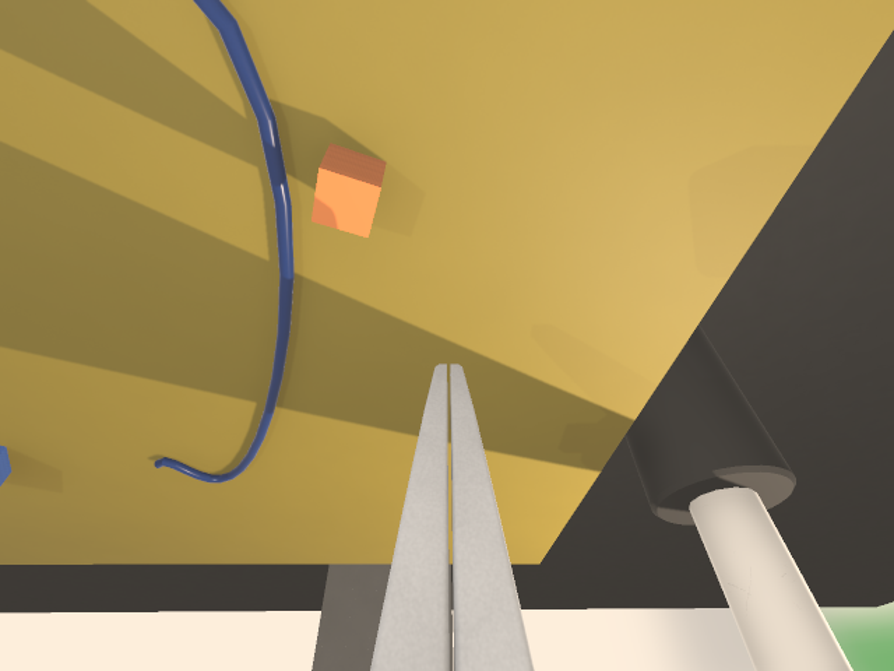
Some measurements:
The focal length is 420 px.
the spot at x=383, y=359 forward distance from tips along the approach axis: 0.06 m
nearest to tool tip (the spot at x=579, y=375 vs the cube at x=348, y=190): the cube at x=348, y=190
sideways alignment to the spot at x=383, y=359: left by 0.03 m
